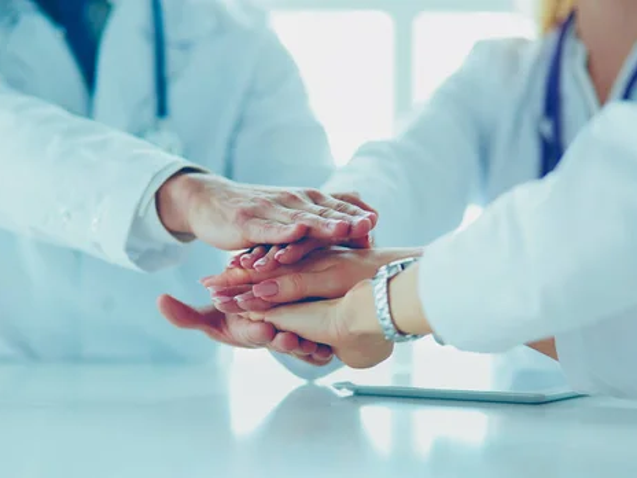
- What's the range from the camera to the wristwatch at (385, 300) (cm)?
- 124 centimeters.
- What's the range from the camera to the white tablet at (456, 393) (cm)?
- 133 centimeters.
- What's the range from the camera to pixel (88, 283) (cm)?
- 178 centimeters.
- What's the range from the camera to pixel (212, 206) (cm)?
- 146 centimeters.
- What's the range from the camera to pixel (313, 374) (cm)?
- 148 centimeters.
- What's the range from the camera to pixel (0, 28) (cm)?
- 177 centimeters.
